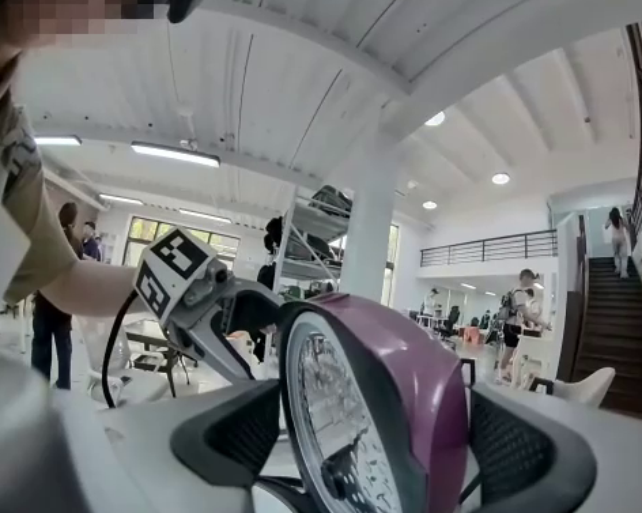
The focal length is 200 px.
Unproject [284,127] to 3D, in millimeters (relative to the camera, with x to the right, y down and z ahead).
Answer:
(-432, -1384, 2104)

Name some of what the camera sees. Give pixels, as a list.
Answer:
- lid (372, 419)

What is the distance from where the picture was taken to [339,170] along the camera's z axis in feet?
8.305

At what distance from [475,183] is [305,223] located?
7.040m

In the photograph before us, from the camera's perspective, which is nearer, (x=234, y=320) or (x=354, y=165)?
(x=234, y=320)

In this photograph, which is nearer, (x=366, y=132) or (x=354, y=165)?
(x=366, y=132)

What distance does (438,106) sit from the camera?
3.676 feet

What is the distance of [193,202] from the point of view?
426.8 cm

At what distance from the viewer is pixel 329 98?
163.0cm

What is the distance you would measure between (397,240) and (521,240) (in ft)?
13.305

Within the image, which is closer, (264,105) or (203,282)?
(203,282)

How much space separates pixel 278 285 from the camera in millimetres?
1376

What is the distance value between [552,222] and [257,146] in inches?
283.91

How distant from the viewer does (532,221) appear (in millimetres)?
3932

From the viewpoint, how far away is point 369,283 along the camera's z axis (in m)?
1.327

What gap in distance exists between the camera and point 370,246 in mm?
1363

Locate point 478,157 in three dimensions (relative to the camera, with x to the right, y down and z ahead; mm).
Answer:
(4479, -3195, 4749)

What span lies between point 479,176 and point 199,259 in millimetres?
8001
